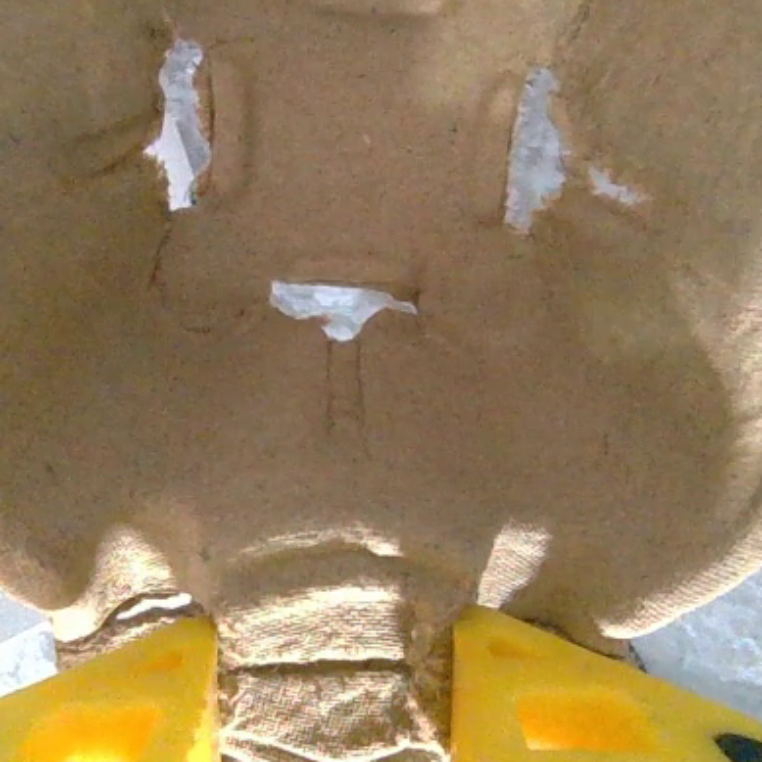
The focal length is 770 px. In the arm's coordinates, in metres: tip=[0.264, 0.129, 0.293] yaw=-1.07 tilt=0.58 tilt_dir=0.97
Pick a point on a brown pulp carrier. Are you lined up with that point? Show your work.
Brown pulp carrier: at (322, 285)
Going straight down, the gripper lands at: (332, 654)
Offset right in the image ≈ -0.005 m
Offset up in the image ≈ 0.049 m
Image right, in the arm's axes = (cos(yaw), sin(yaw)) = (cos(-1.07), sin(-1.07)) = (0.480, -0.877)
Image up, in the arm's axes = (-sin(yaw), cos(yaw)) = (0.877, 0.480)
Move = offset right × image right + offset up × image up = -0.005 × (0.480, -0.877) + 0.049 × (0.877, 0.480) = (0.041, 0.028) m
Goal = tip + move = (0.264, 0.129) + (0.041, 0.028) = (0.305, 0.157) m
Distance to move = √(0.041² + 0.028²) = 0.050 m
Lined up (within 0.02 m)? 0.050 ≥ 0.02, so no
